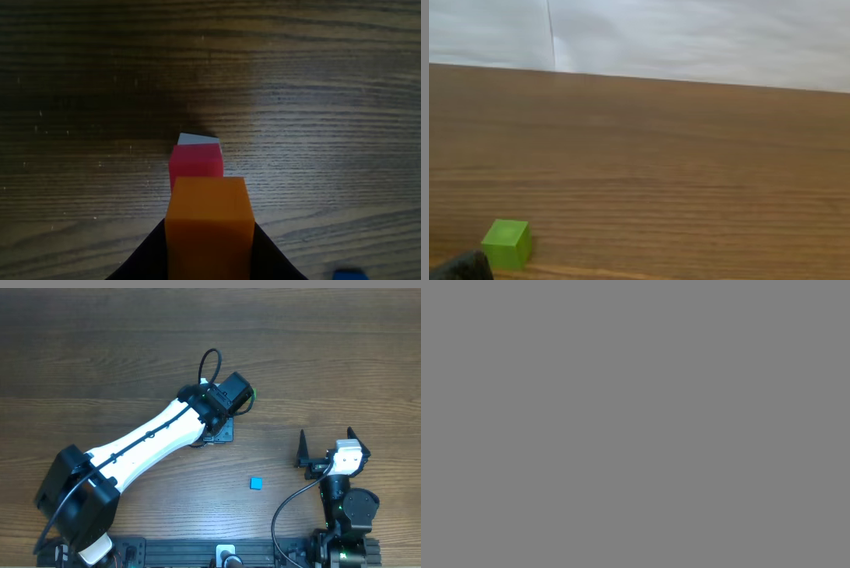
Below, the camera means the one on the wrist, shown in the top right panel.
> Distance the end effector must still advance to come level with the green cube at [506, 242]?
Around 6.2 in.
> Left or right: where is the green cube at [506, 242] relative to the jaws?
Left.
